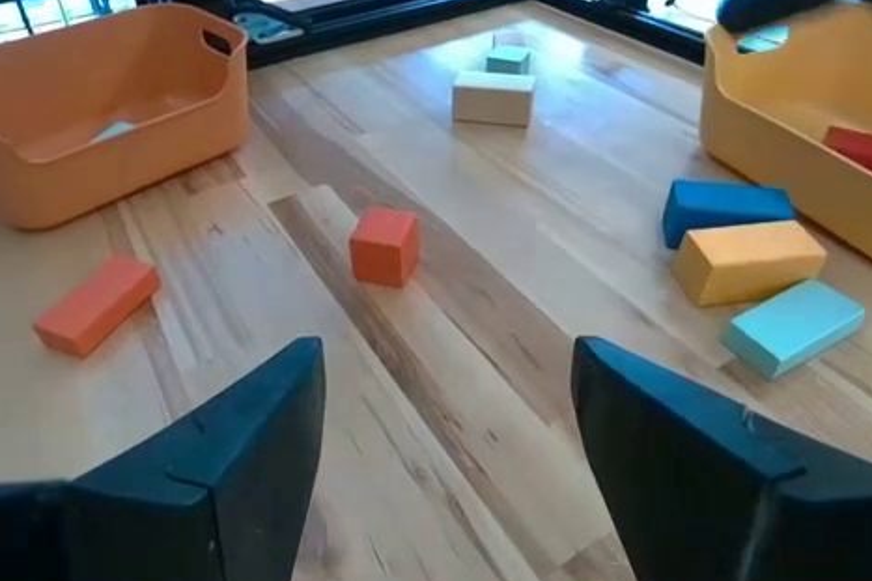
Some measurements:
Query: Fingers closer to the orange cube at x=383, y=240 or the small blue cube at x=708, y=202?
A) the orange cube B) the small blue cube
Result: A
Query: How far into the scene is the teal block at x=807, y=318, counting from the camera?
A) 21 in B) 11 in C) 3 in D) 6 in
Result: B
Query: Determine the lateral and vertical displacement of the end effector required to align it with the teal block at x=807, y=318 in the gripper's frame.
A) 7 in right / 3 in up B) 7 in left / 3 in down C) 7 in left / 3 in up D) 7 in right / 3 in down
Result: D
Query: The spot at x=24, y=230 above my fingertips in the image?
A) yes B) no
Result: A
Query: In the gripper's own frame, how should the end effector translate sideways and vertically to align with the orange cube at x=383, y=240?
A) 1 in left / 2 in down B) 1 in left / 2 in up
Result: A
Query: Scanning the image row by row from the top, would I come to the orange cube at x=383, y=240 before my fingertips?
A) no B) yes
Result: B
